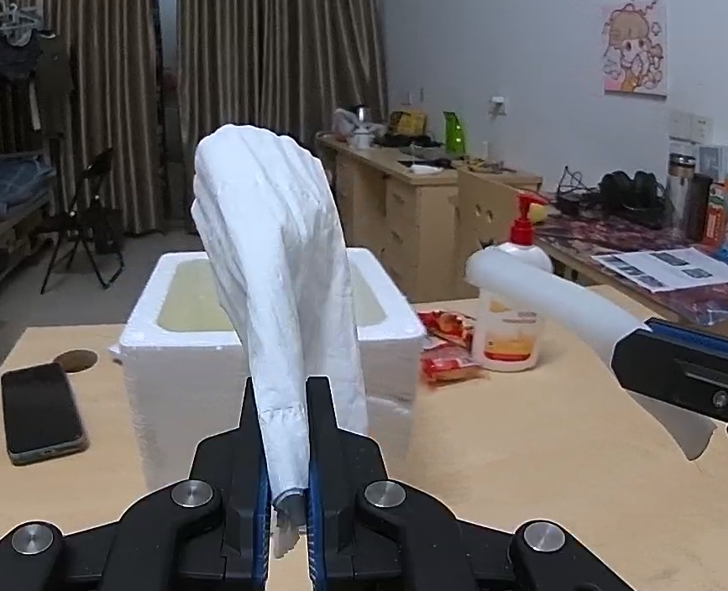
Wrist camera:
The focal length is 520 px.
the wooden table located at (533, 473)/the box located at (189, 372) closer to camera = box
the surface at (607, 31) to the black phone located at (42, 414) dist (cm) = 182.5
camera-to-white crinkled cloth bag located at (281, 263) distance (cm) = 12.0
